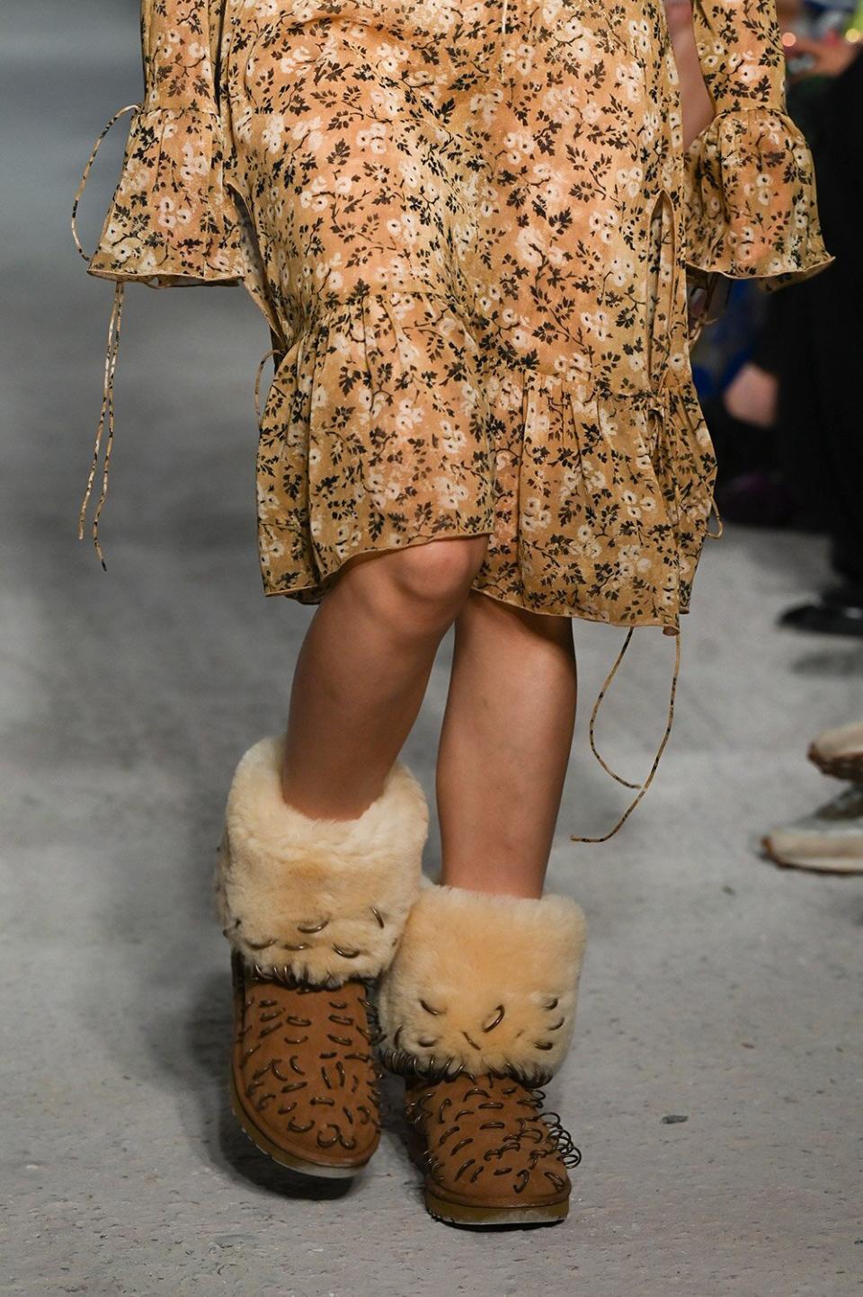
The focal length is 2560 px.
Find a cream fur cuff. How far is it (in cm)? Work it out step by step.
Position in the image: (315, 875)
Edge pixels: (225, 814), (401, 928)
Apparent size = sqrt((401 - 225)^2 + (928 - 814)^2) = 210 px
True size ≈ 16.6 cm
Distance from the camera = focal length * true size / apparent size = 2560 * 16.6 / 210 = 202.4 cm
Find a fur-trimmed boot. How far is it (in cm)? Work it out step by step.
Position in the image: (312, 956)
Edge pixels: (280, 742), (307, 1174)
Apparent size = sqrt((307 - 280)^2 + (1174 - 742)^2) = 433 px
True size ≈ 34.2 cm
Distance from the camera = focal length * true size / apparent size = 2560 * 34.2 / 433 = 202.2 cm
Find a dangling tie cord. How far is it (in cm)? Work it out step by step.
Position in the image: (111, 353)
Edge pixels: (102, 567), (122, 108)
Apparent size = sqrt((122 - 102)^2 + (567 - 108)^2) = 459 px
True size ≈ 36.2 cm
Distance from the camera = focal length * true size / apparent size = 2560 * 36.2 / 459 = 201.9 cm
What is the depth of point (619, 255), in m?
1.973
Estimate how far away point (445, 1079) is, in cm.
205.6
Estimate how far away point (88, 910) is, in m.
2.605
